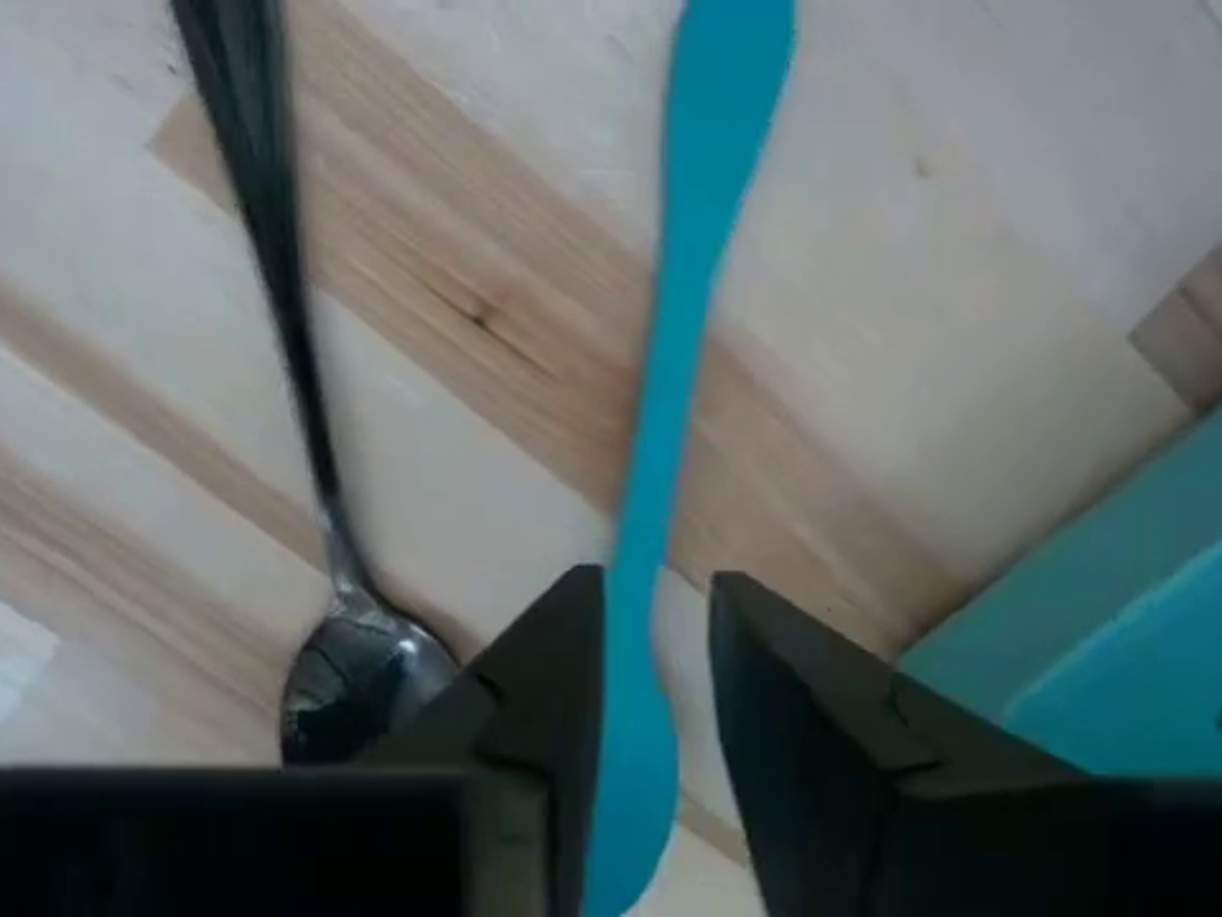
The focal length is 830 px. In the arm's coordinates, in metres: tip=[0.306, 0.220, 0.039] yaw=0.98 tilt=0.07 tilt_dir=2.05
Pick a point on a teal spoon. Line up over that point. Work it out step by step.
Teal spoon: pixel (665, 383)
Going straight down, the gripper lands at: (632, 484)
Offset right in the image ≈ 0.006 m
Offset up in the image ≈ 0.020 m
Image right, in the arm's axes = (cos(yaw), sin(yaw)) = (cos(0.98), sin(0.98)) = (0.557, 0.830)
Image up, in the arm's axes = (-sin(yaw), cos(yaw)) = (-0.830, 0.557)
Move = offset right * image right + offset up * image up = 0.006 * (0.557, 0.830) + 0.020 * (-0.830, 0.557) = (-0.013, 0.016) m
Target = tip + move = (0.306, 0.220) + (-0.013, 0.016) = (0.293, 0.236) m
Length of the move = sqrt((-0.013)^2 + 0.016^2) = 0.021 m
Lined up before moving (within 0.02 m)? 0.021 >= 0.02, so no
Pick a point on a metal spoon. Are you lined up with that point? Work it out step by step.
Metal spoon: pixel (291, 360)
Going straight down, the gripper lands at: (632, 484)
Offset right in the image ≈ -0.060 m
Offset up in the image ≈ 0.025 m
Image right, in the arm's axes = (cos(yaw), sin(yaw)) = (cos(0.98), sin(0.98)) = (0.557, 0.830)
Image up, in the arm's axes = (-sin(yaw), cos(yaw)) = (-0.830, 0.557)
Move = offset right * image right + offset up * image up = -0.060 * (0.557, 0.830) + 0.025 * (-0.830, 0.557) = (-0.054, -0.036) m
Target = tip + move = (0.306, 0.220) + (-0.054, -0.036) = (0.252, 0.184) m
Length of the move = sqrt((-0.054)^2 + (-0.036)^2) = 0.065 m
Lined up (within 0.02 m)? 0.065 >= 0.02, so no
